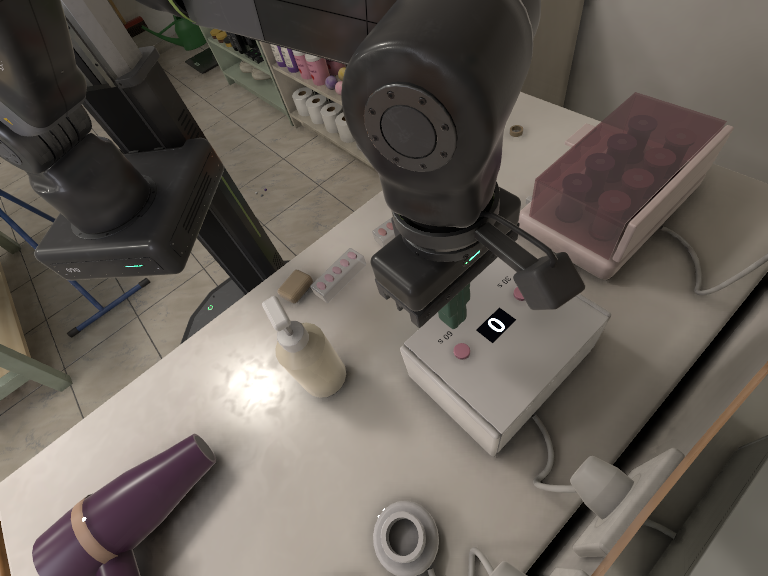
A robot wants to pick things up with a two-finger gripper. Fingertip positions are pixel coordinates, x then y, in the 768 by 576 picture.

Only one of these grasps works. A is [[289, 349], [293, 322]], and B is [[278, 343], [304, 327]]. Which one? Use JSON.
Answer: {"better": "B", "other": "finger_hits_object"}

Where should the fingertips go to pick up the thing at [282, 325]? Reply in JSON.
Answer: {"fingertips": [[269, 335], [302, 315]]}

